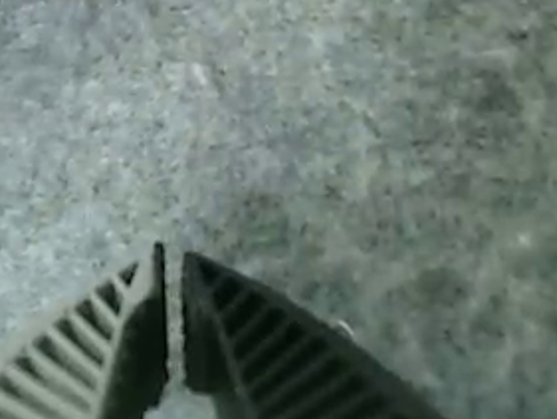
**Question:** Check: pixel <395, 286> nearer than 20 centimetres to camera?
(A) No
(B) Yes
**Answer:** B

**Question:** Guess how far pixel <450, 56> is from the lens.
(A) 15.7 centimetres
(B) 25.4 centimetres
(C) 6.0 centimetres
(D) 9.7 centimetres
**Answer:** A

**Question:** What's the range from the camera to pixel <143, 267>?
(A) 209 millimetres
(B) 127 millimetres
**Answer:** B

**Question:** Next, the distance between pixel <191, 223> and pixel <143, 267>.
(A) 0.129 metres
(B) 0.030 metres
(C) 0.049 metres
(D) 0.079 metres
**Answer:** B

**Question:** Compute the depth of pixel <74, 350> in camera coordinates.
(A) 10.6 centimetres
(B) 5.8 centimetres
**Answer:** A

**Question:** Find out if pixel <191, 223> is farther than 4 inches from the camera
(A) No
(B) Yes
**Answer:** B

